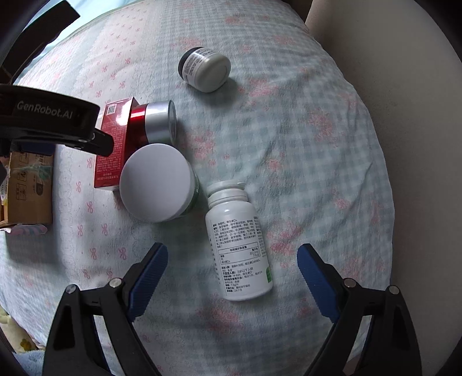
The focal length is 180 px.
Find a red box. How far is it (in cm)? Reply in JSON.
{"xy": [116, 161], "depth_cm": 15.1}
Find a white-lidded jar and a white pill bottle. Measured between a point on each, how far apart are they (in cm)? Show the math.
White-lidded jar: pixel (156, 181), depth ≈ 14.0 cm
White pill bottle: pixel (237, 246), depth ≈ 14.1 cm
Difference in the image plane ≈ 8.6 cm
Depth difference = 14.1 − 14.0 = 0.1 cm
Total distance = √(difference in the image plane² + depth difference²) = √(8.6² + 0.1²) = 8.6 cm
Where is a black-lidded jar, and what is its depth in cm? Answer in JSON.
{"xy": [204, 69], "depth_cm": 15.7}
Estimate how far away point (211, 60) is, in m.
0.152
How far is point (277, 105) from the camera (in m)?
0.198
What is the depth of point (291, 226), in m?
0.187
